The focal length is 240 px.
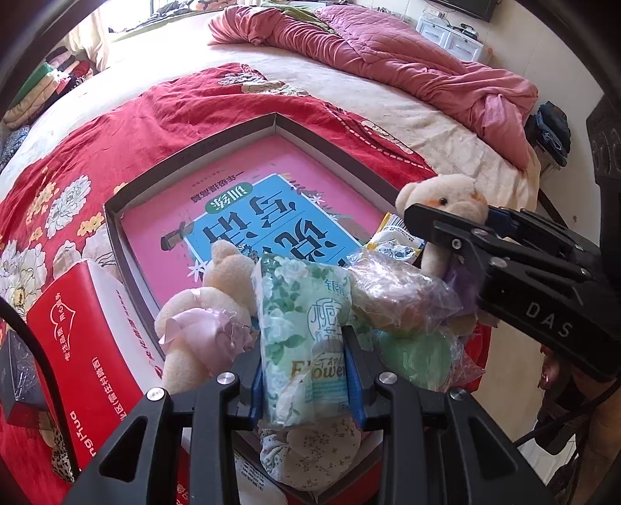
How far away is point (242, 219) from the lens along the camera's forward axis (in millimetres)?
203

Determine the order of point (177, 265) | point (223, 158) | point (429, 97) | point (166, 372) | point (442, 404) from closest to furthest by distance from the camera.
point (442, 404), point (166, 372), point (177, 265), point (223, 158), point (429, 97)

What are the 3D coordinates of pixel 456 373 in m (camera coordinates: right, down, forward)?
(0.096, 0.066, 0.122)

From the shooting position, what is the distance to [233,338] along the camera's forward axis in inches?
4.51

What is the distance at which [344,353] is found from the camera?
94 mm

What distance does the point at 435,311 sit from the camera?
0.377 feet

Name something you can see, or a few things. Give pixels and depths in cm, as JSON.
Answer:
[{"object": "pink bow", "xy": [202, 322], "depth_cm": 10.3}, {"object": "shallow dark box", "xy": [193, 152], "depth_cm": 21.0}, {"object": "green floral tissue pack", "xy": [303, 330], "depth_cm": 8.9}, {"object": "floral pouch", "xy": [310, 450], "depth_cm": 9.2}]

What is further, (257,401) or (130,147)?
(130,147)

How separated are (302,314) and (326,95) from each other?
43.3cm

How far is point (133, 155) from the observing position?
23.8cm

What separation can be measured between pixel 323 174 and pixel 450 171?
20.7 cm

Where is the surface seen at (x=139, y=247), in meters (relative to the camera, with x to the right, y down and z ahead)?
(-0.154, -0.022, 0.177)

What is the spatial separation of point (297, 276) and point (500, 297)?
8.2 cm

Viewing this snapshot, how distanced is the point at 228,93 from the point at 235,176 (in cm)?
24.1

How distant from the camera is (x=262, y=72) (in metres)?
0.399

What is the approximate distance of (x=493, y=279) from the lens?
0.210ft

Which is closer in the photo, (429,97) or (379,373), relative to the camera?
(379,373)

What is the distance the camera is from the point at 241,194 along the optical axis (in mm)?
215
